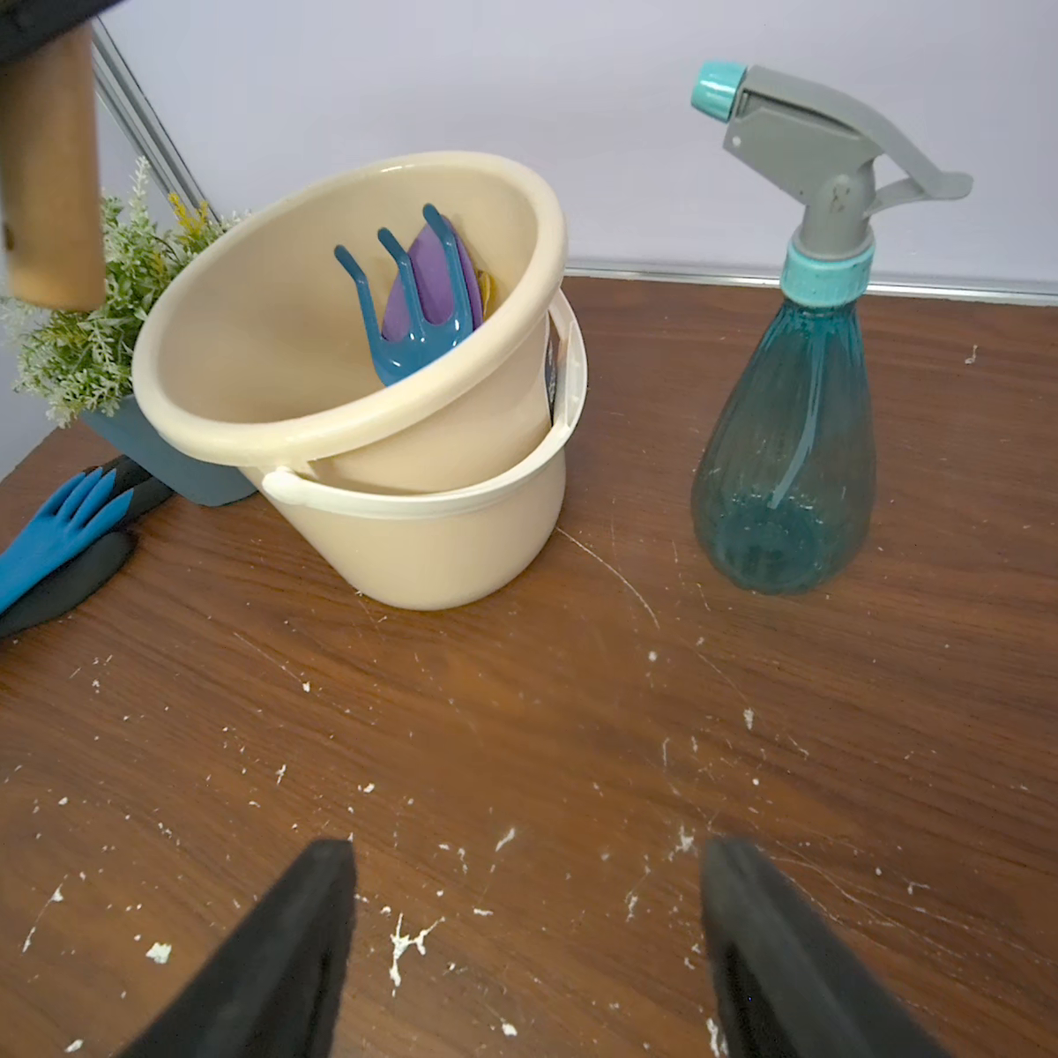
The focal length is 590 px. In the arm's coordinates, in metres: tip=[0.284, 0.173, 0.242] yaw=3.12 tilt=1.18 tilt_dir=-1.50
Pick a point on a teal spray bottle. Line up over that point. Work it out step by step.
Teal spray bottle: pixel (781, 497)
Where the gripper would land: (607, 1002)
Gap right in the image ≈ 0.108 m
Gap up in the image ≈ 0.177 m
Image right, in the arm's axes = (cos(yaw), sin(yaw)) = (cos(3.12), sin(3.12)) = (-1.000, 0.022)
Image up, in the arm's axes = (-sin(yaw), cos(yaw)) = (-0.022, -1.000)
Move = gap right * image right + gap up * image up = 0.108 * (-1.000, 0.022) + 0.177 * (-0.022, -1.000) = (-0.112, -0.175) m
New position = tip + move = (0.284, 0.173) + (-0.112, -0.175) = (0.172, -0.002) m
Length of the move = sqrt((-0.112)^2 + (-0.175)^2) = 0.208 m
Lined up before moving (within 0.02 m)? 0.208 >= 0.02, so no
